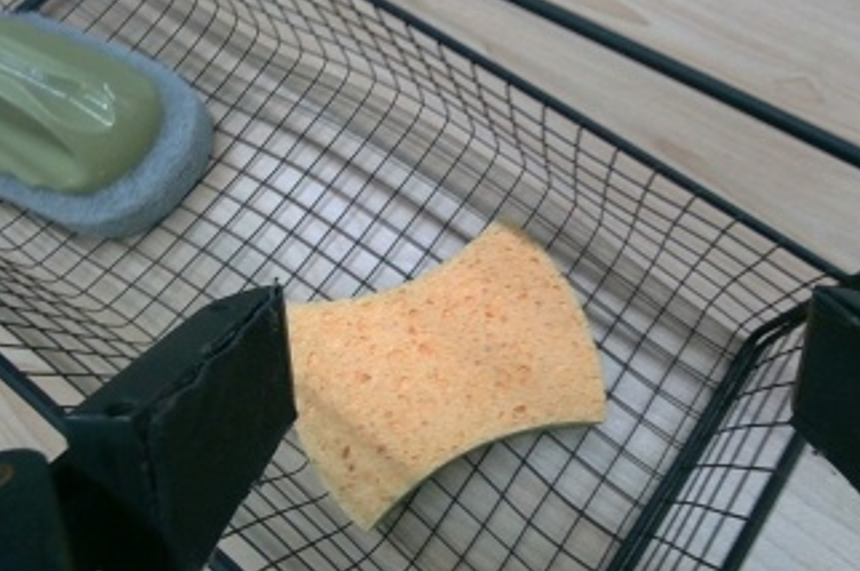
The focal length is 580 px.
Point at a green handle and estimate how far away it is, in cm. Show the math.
Pixel: (44, 108)
Edges: (4, 172), (56, 35)
Span in the image = √((56 - 4)² + (172 - 35)²) = 147 px
Physical span ≈ 5.8 cm
Depth = focal length · physical span / span in the image = 580 · 5.8 / 147 = 22.9 cm
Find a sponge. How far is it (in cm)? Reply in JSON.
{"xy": [113, 212], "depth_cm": 22.4}
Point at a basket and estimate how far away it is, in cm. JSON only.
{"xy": [388, 145], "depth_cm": 25.1}
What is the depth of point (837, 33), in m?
0.261
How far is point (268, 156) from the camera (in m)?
0.251
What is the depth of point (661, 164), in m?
0.158
